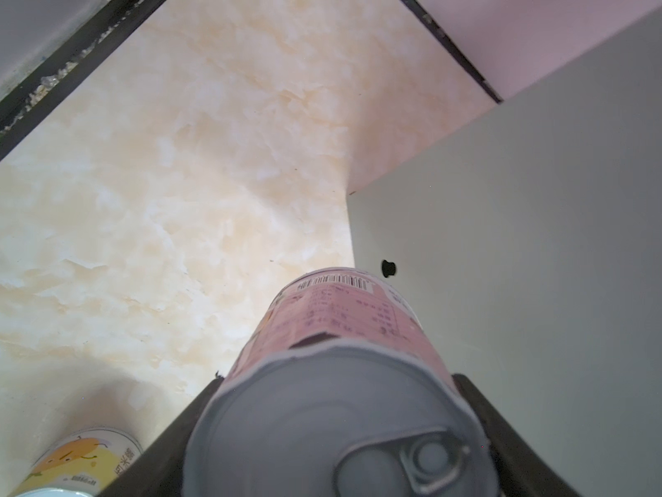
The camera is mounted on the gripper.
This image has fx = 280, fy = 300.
What's the z-distance of the spot at pixel x=447, y=463 from the camera? Tell me briefly. -> Roughly 66 mm from the viewpoint.
What depth would a depth sensor at the camera report for the pink-labelled can at x=344, y=327? Tell me briefly. -> That's 71 mm.
Quick sanity check: the yellow can at x=82, y=455 more than 80 mm out from the camera? Reply YES or NO. -> YES.
What depth would a depth sensor at the camera report for the spot at pixel x=80, y=473? Tell me briefly. -> Roughly 172 mm from the viewpoint.
Work out how far the spot at pixel x=384, y=146 is from the camera's viewpoint. Tell me briefly. -> Maybe 321 mm.
Depth of the spot at pixel x=128, y=337 minus depth of the spot at pixel x=233, y=370? Tell me briefly. -> 151 mm behind.
Tell me the distance between the camera and the spot at pixel x=658, y=287. Tell me briefly. -> About 88 mm.
